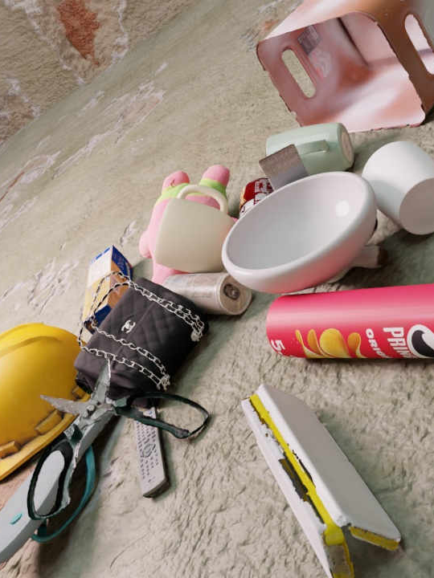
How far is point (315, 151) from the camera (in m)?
0.979
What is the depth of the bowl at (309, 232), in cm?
80.3
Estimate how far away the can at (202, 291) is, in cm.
96.8
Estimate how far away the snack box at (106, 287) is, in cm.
116.7
